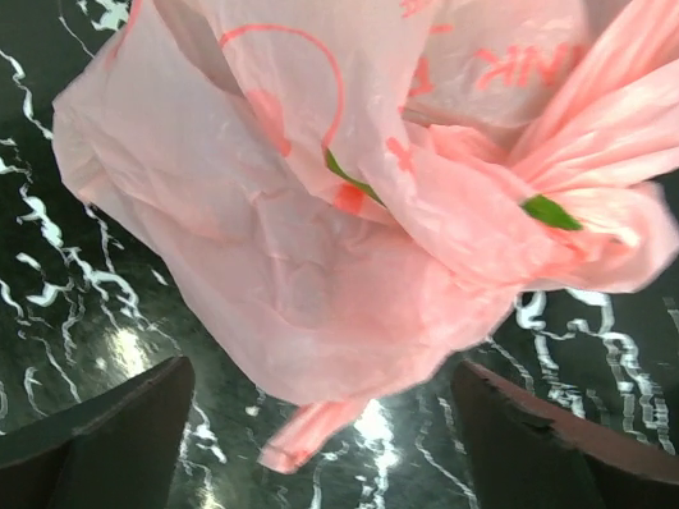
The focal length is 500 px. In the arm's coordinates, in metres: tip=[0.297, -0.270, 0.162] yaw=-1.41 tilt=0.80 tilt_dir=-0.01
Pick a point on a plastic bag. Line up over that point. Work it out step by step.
Plastic bag: at (464, 108)
Going straight down, the gripper lands at: (311, 362)
Gap right in the image ≈ 0.056 m
Gap up in the image ≈ 0.091 m
Image right, in the arm's axes = (cos(yaw), sin(yaw)) = (cos(-1.41), sin(-1.41)) = (0.160, -0.987)
Image up, in the arm's axes = (-sin(yaw), cos(yaw)) = (0.987, 0.160)
Move = gap right * image right + gap up * image up = 0.056 * (0.160, -0.987) + 0.091 * (0.987, 0.160) = (0.099, -0.041) m
Goal = tip + move = (0.297, -0.270) + (0.099, -0.041) = (0.396, -0.311) m
Length of the move = sqrt(0.099^2 + (-0.041)^2) = 0.107 m
Already lined up (within 0.02 m)? 0.107 >= 0.02, so no
